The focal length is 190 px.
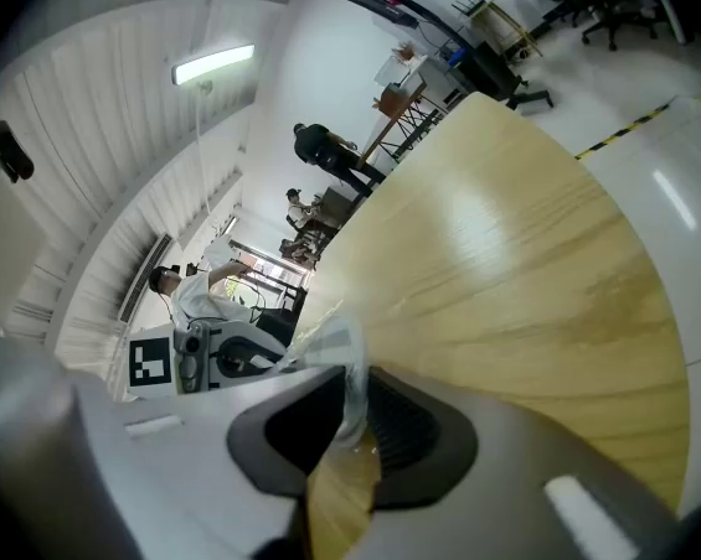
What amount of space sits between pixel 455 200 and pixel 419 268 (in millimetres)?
78

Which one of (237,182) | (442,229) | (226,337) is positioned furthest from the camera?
(237,182)

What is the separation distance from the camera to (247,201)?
5.166 m

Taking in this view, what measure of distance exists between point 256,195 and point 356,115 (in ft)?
12.025

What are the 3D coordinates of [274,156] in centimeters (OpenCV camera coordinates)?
(-172.6, -276.2, 361.1)

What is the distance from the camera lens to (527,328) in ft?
0.236

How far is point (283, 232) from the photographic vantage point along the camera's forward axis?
5.912 m

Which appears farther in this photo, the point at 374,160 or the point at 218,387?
the point at 374,160

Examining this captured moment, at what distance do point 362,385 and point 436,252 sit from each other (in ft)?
0.419

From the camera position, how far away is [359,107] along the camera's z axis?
7.808ft

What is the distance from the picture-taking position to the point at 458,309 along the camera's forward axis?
0.386 ft

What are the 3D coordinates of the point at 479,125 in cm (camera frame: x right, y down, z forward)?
(15.5, -18.7, 15.8)

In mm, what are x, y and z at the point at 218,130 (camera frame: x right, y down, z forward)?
(-2352, -2609, 2378)

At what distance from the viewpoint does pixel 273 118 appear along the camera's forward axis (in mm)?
2816

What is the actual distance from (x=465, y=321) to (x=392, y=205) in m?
0.241

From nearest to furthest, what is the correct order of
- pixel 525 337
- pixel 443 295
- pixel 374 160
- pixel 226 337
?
pixel 525 337 → pixel 443 295 → pixel 226 337 → pixel 374 160

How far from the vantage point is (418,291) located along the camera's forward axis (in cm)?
16.2

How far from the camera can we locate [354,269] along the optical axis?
1.080 feet

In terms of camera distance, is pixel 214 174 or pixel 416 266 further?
pixel 214 174

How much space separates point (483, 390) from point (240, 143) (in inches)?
209.40

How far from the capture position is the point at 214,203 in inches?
144.83

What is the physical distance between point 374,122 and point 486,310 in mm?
3627

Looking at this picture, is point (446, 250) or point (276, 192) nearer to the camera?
point (446, 250)
